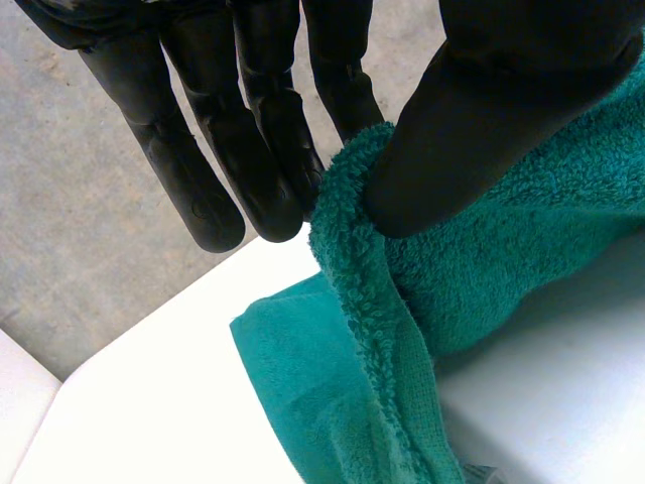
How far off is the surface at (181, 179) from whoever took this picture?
0.122 metres
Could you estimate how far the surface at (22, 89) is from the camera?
0.591 metres
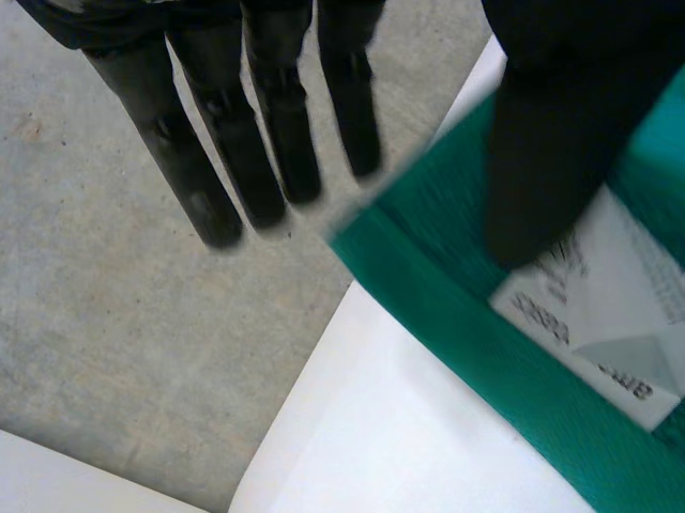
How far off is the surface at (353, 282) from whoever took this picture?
0.538 metres
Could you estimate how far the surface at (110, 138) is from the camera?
0.483 metres
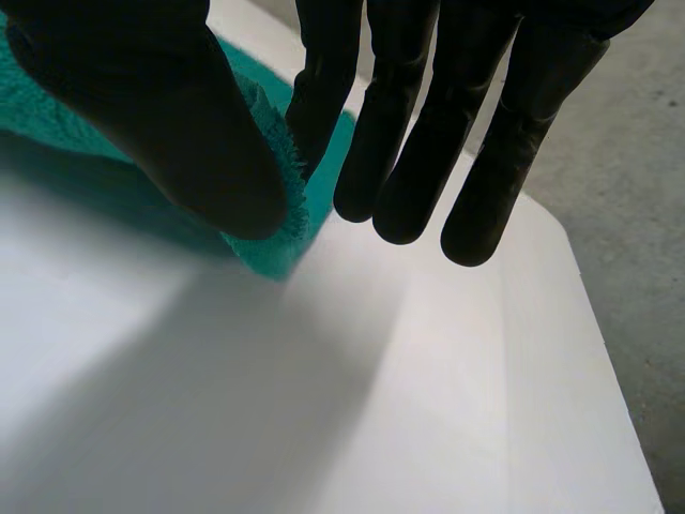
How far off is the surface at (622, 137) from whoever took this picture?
0.605 metres
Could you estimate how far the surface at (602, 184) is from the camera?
0.642 metres
